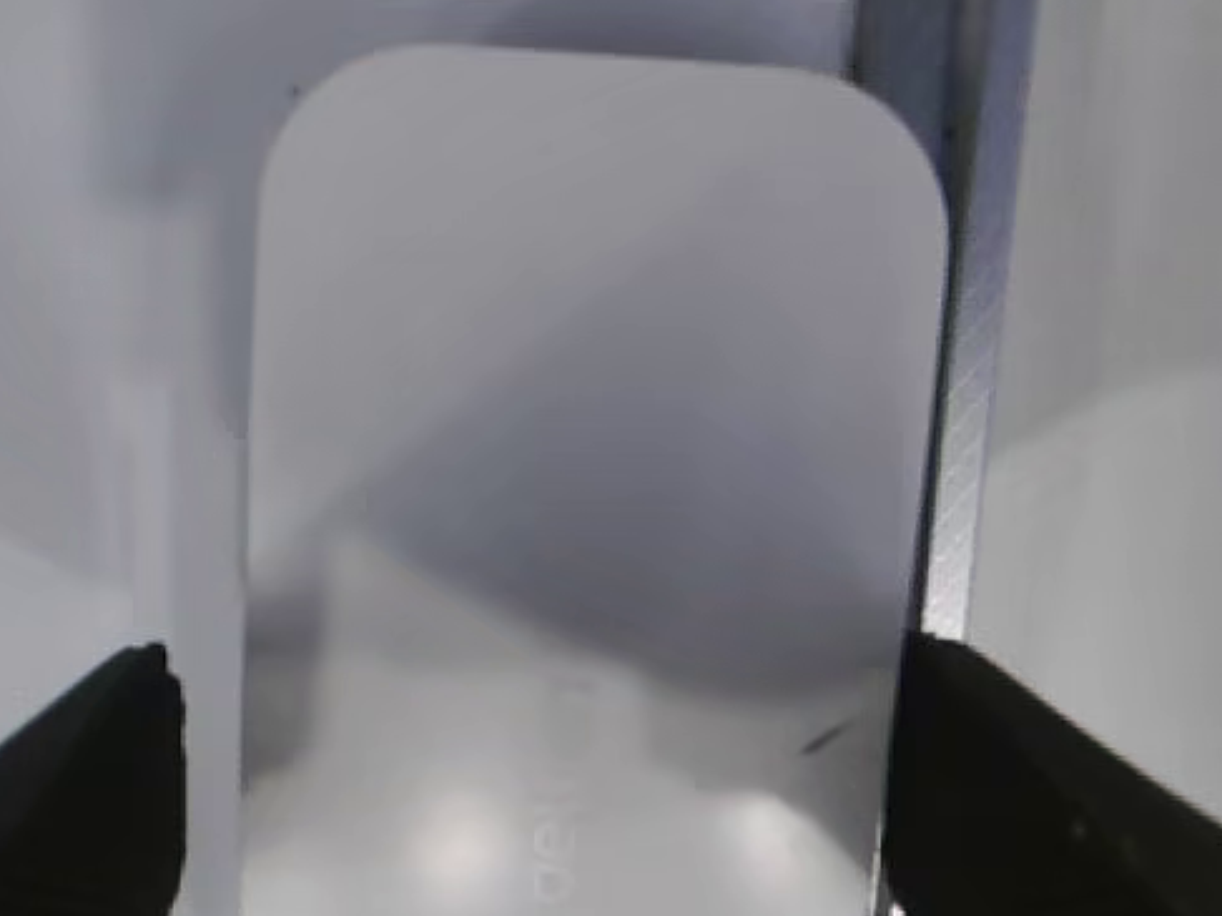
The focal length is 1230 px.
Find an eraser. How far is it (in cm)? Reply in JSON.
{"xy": [585, 558], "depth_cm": 11.4}
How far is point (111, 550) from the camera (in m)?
0.149
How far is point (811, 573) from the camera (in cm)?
11.3
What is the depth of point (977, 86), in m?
0.129
